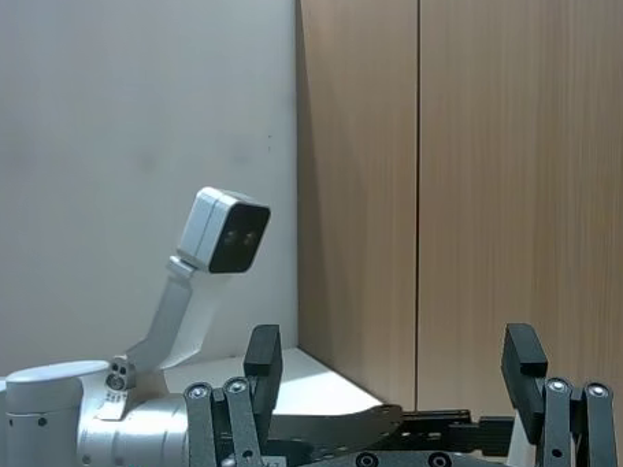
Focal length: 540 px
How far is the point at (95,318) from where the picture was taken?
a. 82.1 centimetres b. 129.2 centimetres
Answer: a
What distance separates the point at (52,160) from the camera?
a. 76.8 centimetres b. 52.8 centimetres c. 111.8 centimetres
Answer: a
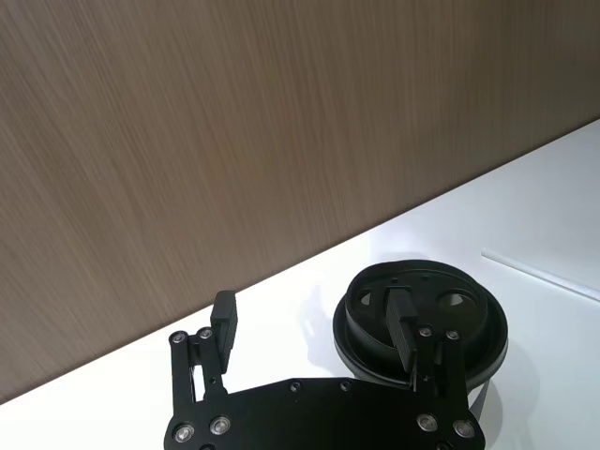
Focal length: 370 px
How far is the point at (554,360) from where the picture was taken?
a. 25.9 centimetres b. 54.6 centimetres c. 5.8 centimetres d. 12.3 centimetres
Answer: a
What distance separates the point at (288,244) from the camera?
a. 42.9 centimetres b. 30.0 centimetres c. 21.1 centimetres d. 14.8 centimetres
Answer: a
